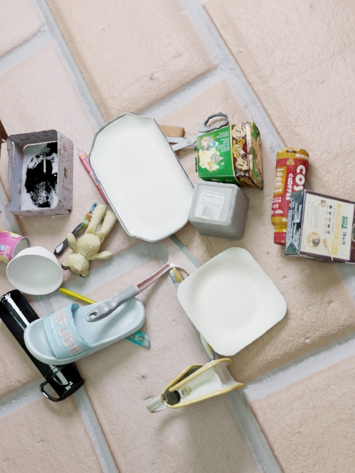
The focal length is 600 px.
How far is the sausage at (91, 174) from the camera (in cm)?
128.2
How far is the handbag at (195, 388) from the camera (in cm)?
106.7
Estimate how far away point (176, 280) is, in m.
1.118
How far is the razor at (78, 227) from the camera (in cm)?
127.7
